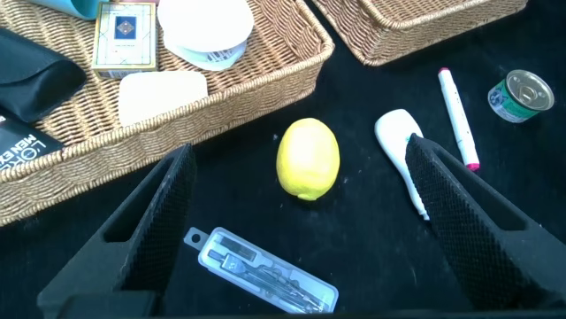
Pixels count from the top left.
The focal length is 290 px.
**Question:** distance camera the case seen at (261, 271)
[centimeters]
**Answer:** 25.0 centimeters

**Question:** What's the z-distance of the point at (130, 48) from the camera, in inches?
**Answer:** 12.0 inches

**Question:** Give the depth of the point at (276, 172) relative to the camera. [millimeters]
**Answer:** 305 millimeters

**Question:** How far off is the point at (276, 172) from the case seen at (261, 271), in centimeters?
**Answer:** 10.2 centimeters

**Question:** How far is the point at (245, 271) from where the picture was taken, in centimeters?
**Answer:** 24.8 centimeters

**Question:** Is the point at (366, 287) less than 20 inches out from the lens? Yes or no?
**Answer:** Yes

